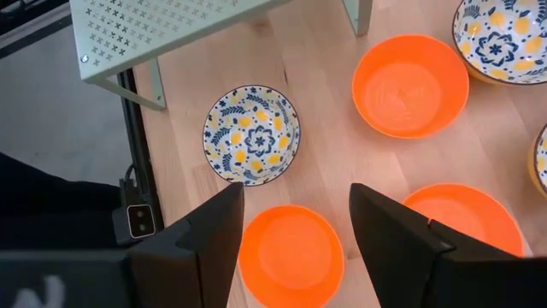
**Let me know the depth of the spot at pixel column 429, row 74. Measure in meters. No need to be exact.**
0.34 meters

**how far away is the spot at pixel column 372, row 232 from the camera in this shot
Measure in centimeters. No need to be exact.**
9 centimeters

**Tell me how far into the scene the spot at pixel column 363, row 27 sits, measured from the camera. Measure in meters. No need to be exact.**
0.36 meters

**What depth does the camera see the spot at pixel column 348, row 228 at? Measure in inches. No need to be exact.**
14 inches

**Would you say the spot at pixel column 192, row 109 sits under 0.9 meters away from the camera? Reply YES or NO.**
YES

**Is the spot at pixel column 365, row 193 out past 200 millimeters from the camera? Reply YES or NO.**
NO

